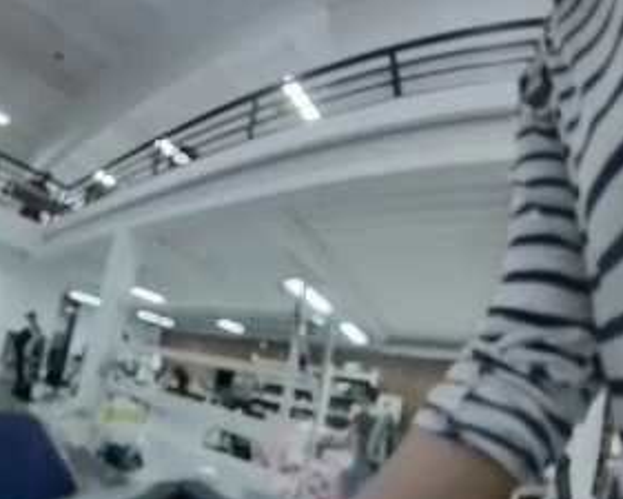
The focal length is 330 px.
1. how far away is the spot at pixel x=349, y=131 from the camera in this shot
[meters] Answer in a sentence.
By my estimate, the spot at pixel x=349, y=131 is 2.22 metres from the camera.
2. Seen from the camera, which is farther off, the spot at pixel x=435, y=76 or the spot at pixel x=12, y=32? Answer in a sentence.
Of the spot at pixel x=435, y=76 and the spot at pixel x=12, y=32, the one sitting further away is the spot at pixel x=12, y=32.
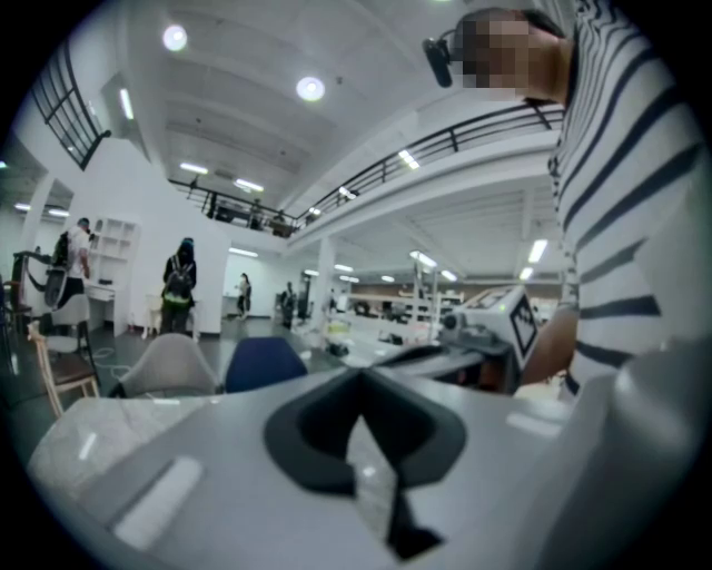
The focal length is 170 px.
3. how far away is the spot at pixel x=385, y=158 from the camera in this shot
[meters] Answer in a sentence.
By my estimate, the spot at pixel x=385, y=158 is 2.66 metres from the camera.
4. Seen from the camera, which is farther off, the spot at pixel x=289, y=376 or the spot at pixel x=434, y=163? Answer in a sentence.
Of the spot at pixel x=289, y=376 and the spot at pixel x=434, y=163, the one sitting further away is the spot at pixel x=434, y=163.
